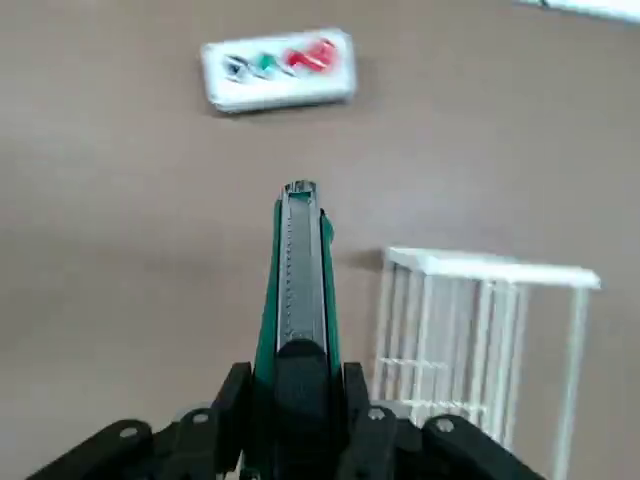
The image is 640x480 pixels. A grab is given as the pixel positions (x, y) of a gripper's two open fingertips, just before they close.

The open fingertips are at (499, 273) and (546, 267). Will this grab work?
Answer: No

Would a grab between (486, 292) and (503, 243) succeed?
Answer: Yes

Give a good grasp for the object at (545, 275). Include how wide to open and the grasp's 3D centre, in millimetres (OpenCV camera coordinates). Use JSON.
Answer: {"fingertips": [[493, 285], [497, 251]], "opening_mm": 36, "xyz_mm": [178, 28, 394]}

